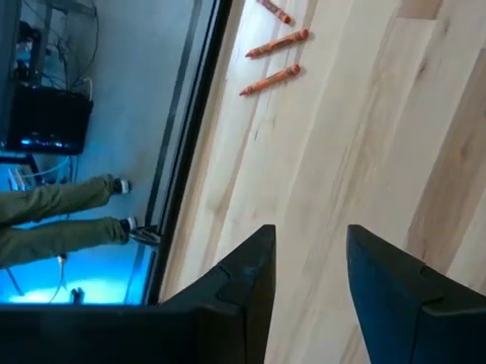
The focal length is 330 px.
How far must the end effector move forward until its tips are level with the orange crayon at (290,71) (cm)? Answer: 30.4
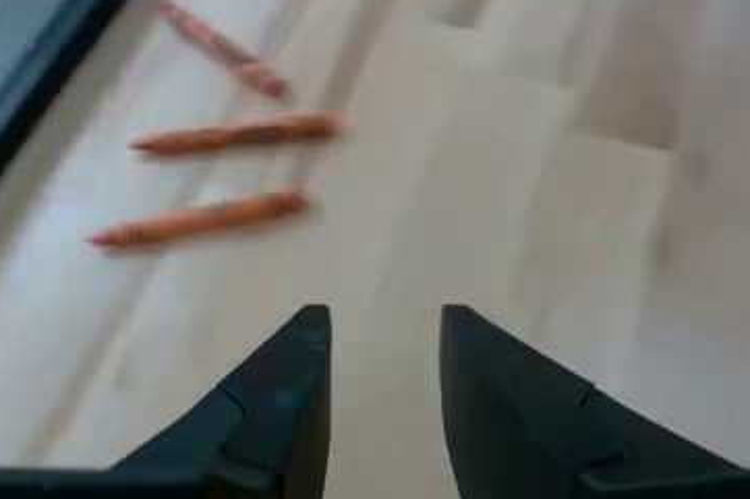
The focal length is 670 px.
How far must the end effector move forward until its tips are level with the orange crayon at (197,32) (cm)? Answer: 24.8
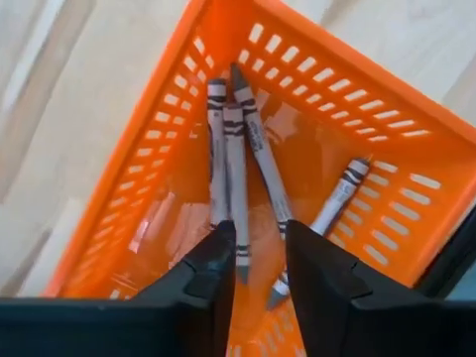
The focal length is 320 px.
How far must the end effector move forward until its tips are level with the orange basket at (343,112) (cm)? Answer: 4.1
